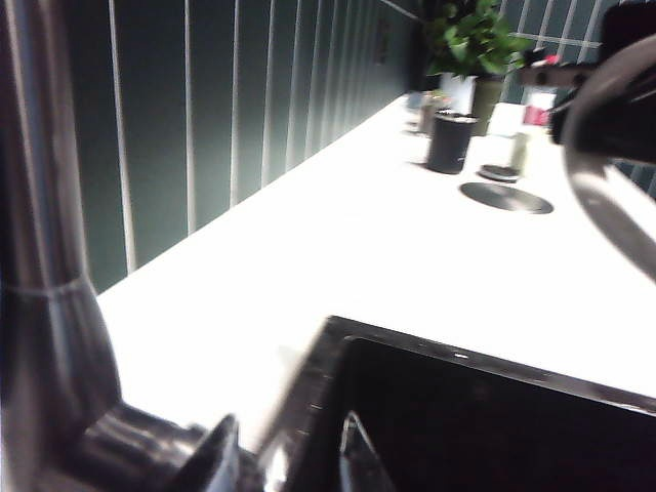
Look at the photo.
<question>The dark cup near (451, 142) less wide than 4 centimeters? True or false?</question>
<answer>False.</answer>
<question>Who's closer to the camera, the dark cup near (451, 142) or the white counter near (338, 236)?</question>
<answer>white counter</answer>
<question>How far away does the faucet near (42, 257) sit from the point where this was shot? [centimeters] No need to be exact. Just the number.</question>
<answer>14</answer>
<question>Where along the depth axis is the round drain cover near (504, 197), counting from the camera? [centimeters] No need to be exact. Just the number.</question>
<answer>80</answer>
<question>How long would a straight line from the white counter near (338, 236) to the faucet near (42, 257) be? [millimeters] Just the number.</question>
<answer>448</answer>
